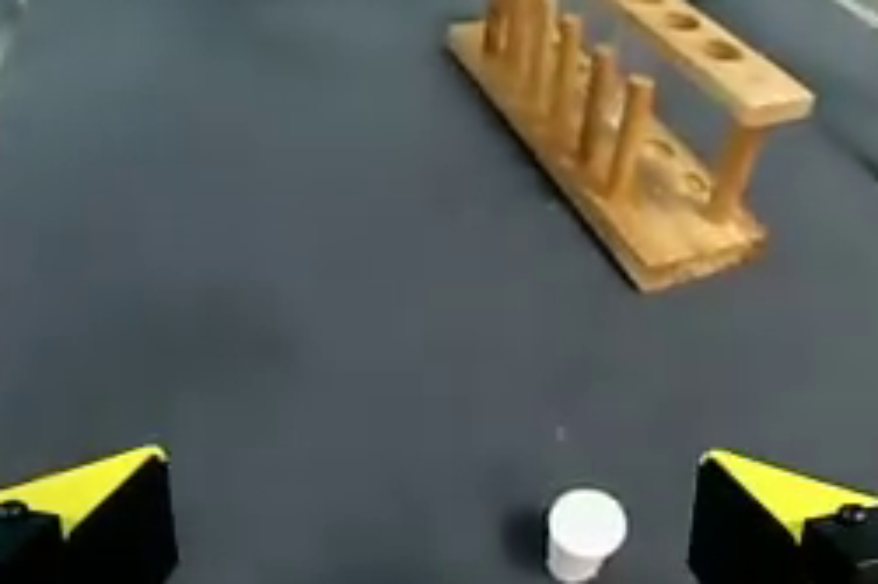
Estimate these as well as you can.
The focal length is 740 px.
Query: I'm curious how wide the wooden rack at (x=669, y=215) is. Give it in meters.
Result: 0.105 m
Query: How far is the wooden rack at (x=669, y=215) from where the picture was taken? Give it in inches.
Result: 12.4 in
